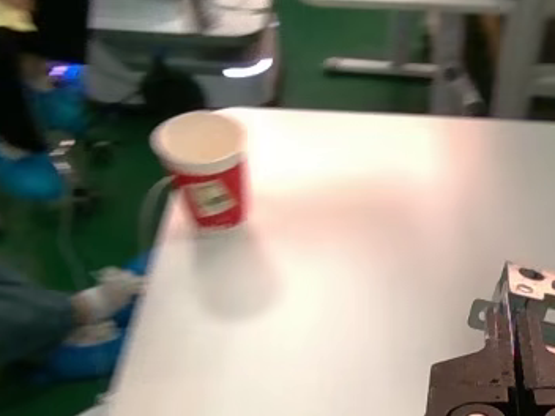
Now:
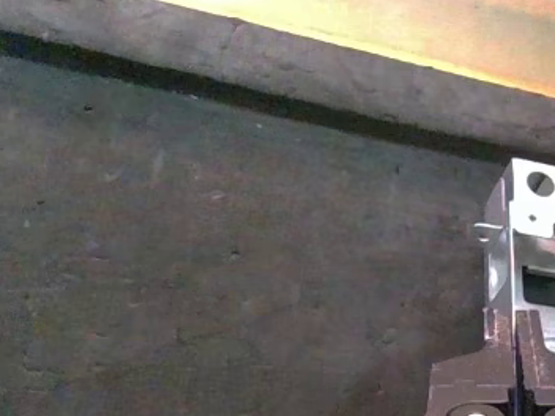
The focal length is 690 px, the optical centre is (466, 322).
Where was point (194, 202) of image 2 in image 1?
out of view
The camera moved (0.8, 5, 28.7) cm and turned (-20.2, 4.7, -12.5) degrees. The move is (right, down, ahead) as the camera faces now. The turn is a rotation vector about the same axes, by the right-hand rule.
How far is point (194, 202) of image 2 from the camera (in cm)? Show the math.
Match in image 1: out of view, so can't triangulate
Depth by eye ≈ 17.6 cm
